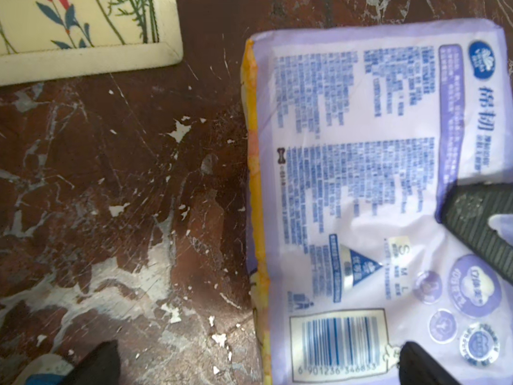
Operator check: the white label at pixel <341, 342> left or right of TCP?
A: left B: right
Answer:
B
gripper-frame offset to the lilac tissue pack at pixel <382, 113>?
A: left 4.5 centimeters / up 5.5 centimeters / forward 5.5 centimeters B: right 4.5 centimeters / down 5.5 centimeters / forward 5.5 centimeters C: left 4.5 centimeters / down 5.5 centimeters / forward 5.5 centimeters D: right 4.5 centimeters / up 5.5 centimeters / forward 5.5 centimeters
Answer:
D
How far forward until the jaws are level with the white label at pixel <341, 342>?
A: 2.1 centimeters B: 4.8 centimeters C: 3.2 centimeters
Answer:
A
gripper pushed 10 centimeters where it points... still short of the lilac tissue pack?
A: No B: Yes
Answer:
A
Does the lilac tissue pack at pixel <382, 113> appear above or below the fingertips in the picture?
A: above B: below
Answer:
A
